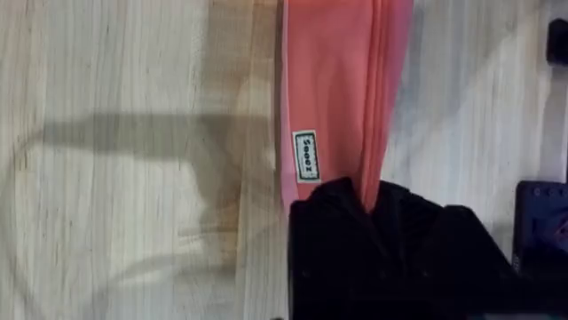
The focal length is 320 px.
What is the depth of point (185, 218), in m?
0.246
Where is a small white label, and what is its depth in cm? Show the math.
Location: (304, 137)
Edges: (303, 130), (309, 183)
Size in the image = sqrt((309 - 303)^2 + (183 - 130)^2) = 53 px
Real size ≈ 3.3 cm
Depth = focal length * real size / size in the image = 320 * 3.3 / 53 = 19.9 cm
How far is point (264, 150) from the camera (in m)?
0.262
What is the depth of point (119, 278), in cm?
23.4
